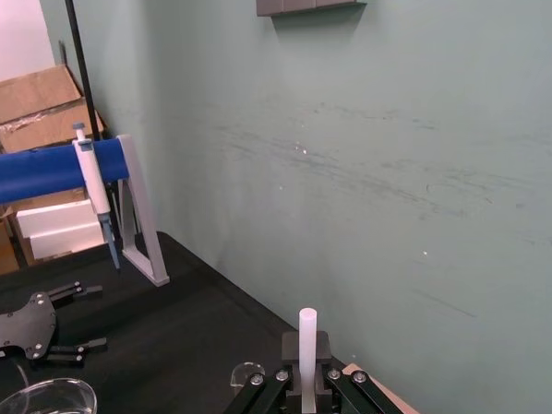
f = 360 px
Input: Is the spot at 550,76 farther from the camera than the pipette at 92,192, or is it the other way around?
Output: The pipette at 92,192.
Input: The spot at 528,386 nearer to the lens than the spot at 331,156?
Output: Yes.
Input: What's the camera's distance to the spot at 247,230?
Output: About 113.9 cm.
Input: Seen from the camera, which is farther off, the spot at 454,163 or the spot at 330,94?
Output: The spot at 330,94.
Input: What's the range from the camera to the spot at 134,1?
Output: About 129.5 cm.
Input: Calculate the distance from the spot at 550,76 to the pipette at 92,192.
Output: About 68.6 cm.
